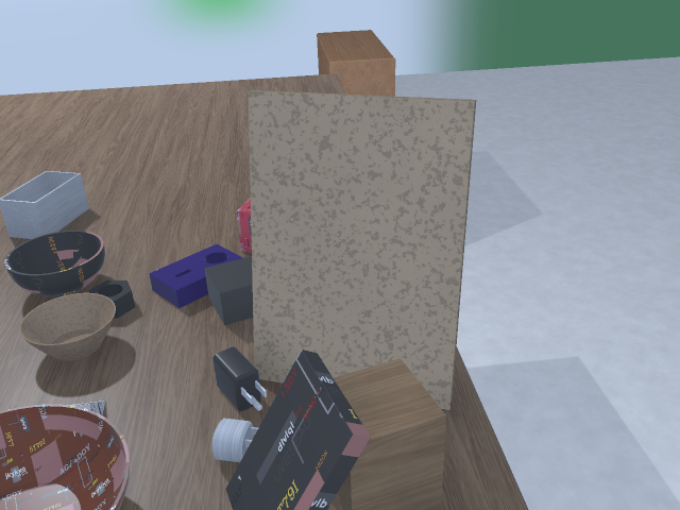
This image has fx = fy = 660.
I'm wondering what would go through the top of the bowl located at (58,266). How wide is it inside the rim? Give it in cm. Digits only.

9.2

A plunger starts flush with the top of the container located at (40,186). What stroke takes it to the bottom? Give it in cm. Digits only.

4.9

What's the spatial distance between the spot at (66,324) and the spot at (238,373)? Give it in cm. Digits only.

21.8

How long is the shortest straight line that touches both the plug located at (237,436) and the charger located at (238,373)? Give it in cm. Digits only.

1.7

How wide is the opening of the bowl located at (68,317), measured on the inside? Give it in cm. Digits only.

8.1

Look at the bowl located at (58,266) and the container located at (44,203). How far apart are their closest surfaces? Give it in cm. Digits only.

8.0

